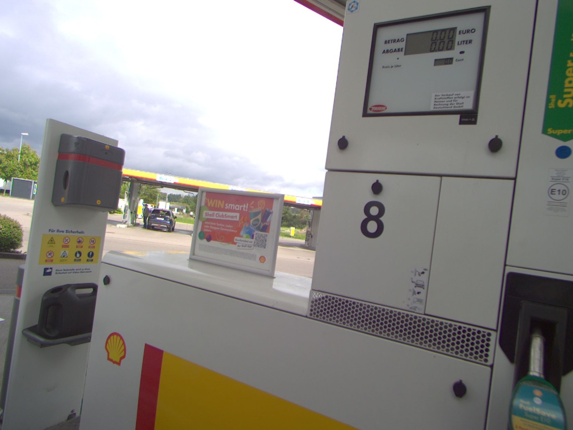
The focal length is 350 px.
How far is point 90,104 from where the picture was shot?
1900 mm

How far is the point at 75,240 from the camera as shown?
1404cm

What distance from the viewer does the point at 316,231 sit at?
95.1 feet

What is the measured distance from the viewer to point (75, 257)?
10.1 m

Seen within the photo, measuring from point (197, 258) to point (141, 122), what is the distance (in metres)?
12.5

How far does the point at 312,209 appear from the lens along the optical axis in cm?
3071

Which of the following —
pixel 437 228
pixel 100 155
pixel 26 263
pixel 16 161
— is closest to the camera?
pixel 100 155

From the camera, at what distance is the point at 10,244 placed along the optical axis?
8033 mm

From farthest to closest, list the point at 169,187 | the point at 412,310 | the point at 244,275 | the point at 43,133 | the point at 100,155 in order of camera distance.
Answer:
1. the point at 169,187
2. the point at 244,275
3. the point at 412,310
4. the point at 43,133
5. the point at 100,155

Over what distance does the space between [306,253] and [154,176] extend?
1122 centimetres

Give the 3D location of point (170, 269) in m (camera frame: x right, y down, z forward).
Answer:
(-3.45, 1.57, 10.44)

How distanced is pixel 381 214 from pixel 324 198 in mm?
6602

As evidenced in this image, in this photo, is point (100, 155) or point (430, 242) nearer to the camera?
point (100, 155)

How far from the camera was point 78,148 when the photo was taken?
6.21 ft

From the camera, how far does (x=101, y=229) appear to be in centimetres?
218

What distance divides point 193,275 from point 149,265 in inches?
94.9

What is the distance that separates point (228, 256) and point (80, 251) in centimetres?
610

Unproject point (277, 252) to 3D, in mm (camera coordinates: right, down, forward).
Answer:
(-595, 2284, 22250)

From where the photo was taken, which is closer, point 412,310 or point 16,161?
point 412,310

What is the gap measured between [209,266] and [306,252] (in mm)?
13085

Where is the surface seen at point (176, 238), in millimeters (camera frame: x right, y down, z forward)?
(-6686, 1377, 21235)

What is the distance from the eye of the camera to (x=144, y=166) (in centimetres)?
202
